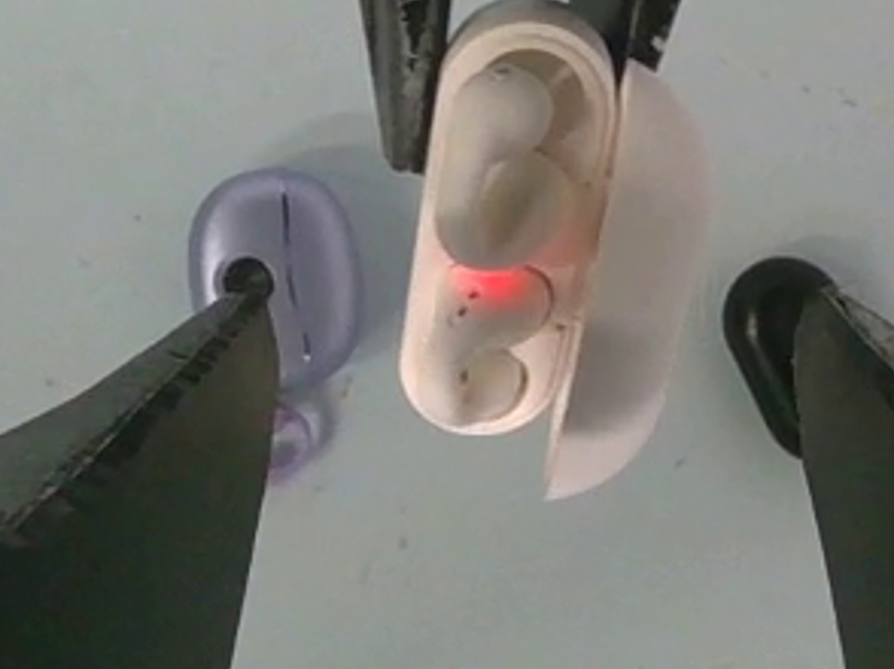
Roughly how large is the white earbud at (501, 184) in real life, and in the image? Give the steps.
Real size ≈ 2.7 cm
Opposite edges: (501, 62), (501, 266)
Apparent size = 266 − 62 = 204 px
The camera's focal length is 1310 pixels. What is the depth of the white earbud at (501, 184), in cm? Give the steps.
Depth = focal length × real size / apparent size = 1310 × 2.7 / 204 = 17.3 cm
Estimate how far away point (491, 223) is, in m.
0.172
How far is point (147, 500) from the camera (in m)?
0.100
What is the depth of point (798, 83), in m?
0.436
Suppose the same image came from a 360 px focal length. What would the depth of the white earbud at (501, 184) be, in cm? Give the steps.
Depth = focal length × real size / apparent size = 360 × 2.7 / 204 = 4.8 cm
